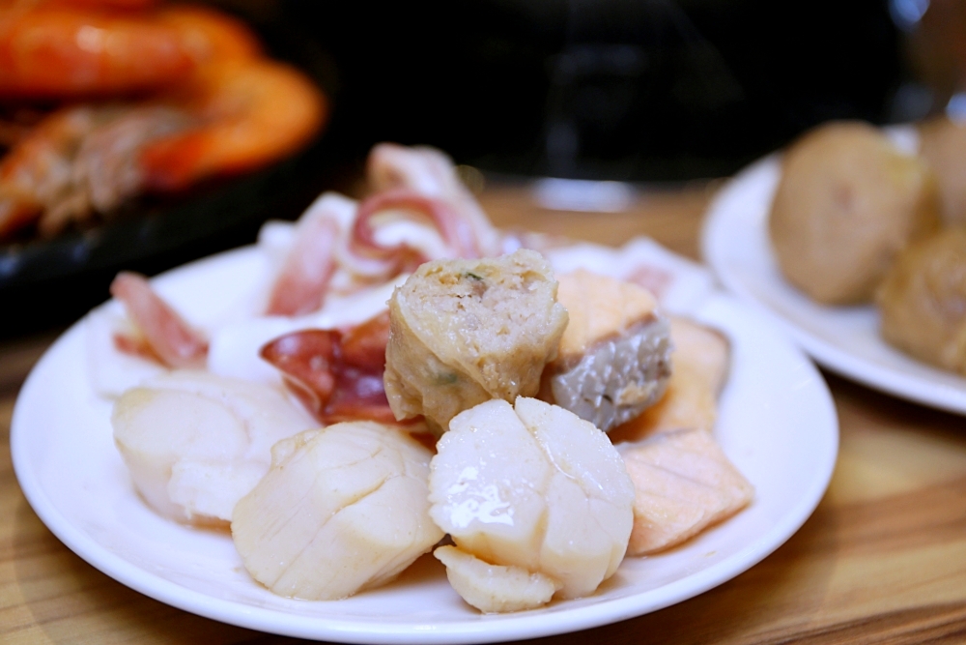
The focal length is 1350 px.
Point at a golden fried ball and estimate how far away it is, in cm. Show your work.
Position in the image: (848, 211)
Endpoints: (808, 294), (883, 135)
Size in the image = √((883 - 808)² + (294 - 135)²) = 176 px
Actual size ≈ 4.6 cm
Distance from the camera = focal length × actual size / size in the image = 1350 × 4.6 / 176 = 35.3 cm
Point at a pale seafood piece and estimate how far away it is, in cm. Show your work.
Position in the image: (336, 513)
Endpoints: (245, 563), (429, 460)
Size in the image = √((429 - 245)² + (563 - 460)²) = 211 px
Actual size ≈ 3.7 cm
Distance from the camera = focal length × actual size / size in the image = 1350 × 3.7 / 211 = 23.7 cm
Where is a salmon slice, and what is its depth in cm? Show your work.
Position in the image: (680, 488)
Endpoints: (627, 547), (723, 452)
Size in the image = √((723 - 627)² + (547 - 452)²) = 135 px
Actual size ≈ 2.6 cm
Distance from the camera = focal length × actual size / size in the image = 1350 × 2.6 / 135 = 26.0 cm
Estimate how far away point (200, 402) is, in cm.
26.5
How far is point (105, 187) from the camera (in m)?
0.383
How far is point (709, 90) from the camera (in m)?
0.511
